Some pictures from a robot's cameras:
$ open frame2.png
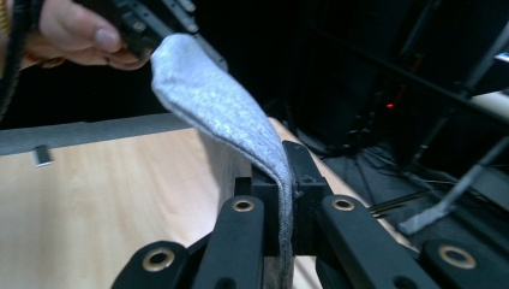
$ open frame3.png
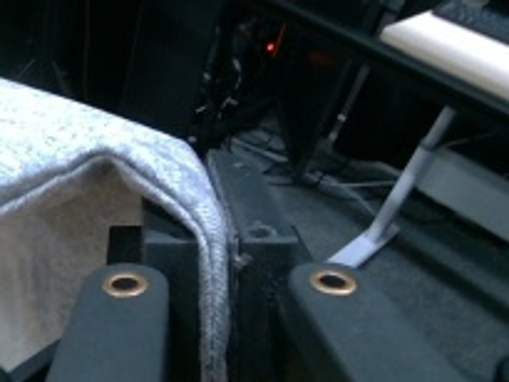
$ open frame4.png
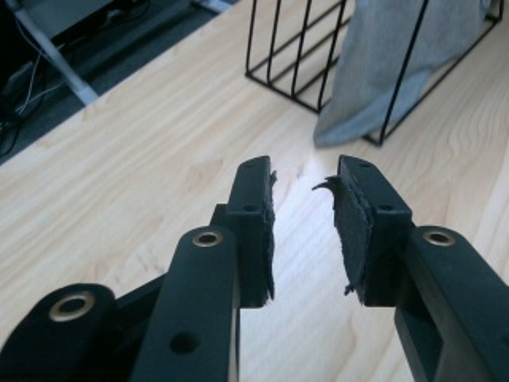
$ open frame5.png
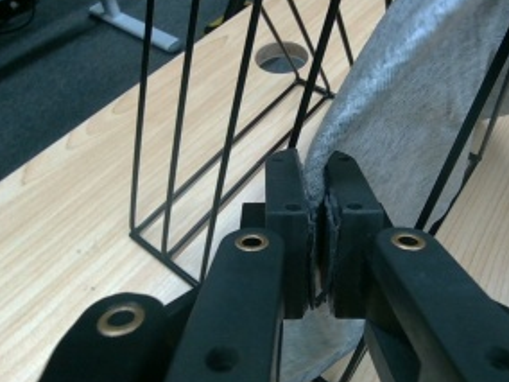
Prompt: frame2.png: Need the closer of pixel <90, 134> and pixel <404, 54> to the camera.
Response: pixel <90, 134>

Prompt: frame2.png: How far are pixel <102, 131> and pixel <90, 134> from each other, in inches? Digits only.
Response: 2.0

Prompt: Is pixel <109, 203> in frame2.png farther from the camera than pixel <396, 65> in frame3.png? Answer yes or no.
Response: no

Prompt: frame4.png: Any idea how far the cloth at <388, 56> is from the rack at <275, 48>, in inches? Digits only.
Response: 5.9

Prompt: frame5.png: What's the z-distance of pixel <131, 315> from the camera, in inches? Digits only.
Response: 2.5

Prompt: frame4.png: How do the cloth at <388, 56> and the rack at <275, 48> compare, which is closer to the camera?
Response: cloth

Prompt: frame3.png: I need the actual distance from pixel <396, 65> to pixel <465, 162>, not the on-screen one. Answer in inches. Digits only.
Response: 27.1

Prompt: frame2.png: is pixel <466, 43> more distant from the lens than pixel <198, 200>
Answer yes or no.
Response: yes

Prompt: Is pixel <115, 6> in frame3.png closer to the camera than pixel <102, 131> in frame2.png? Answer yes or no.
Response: no

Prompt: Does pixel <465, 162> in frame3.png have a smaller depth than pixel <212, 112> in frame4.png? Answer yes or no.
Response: no

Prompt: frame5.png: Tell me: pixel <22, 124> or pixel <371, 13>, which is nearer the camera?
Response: pixel <371, 13>

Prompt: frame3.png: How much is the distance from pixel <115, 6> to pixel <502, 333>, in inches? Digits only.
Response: 55.7

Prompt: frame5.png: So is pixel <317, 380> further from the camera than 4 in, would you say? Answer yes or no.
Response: yes

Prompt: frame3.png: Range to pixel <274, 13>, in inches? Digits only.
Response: 40.8

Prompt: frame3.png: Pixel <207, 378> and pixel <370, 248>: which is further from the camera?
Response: pixel <370, 248>

